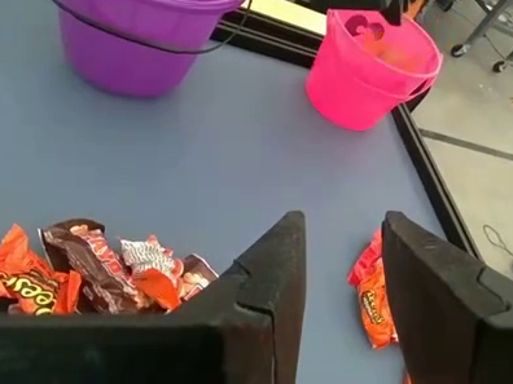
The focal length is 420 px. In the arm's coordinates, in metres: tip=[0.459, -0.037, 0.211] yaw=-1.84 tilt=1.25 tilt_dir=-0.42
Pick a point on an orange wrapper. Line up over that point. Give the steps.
Orange wrapper: at (14, 274)
Where the gripper would land: below the picture
Offset right in the picture ≈ -0.108 m
Offset up in the picture ≈ 0.058 m
Picture right, in the arm's axes = (cos(yaw), sin(yaw)) = (cos(-1.84), sin(-1.84)) = (-0.266, -0.964)
Picture up, in the arm's axes = (-sin(yaw), cos(yaw)) = (0.964, -0.266)
Move = offset right * picture right + offset up * picture up = -0.108 * (-0.266, -0.964) + 0.058 * (0.964, -0.266) = (0.085, 0.089) m
Target = tip + move = (0.459, -0.037) + (0.085, 0.089) = (0.544, 0.052) m
Distance to move = sqrt(0.085^2 + 0.089^2) = 0.123 m
Lined up already (within 0.02 m)? 0.123 >= 0.02, so no
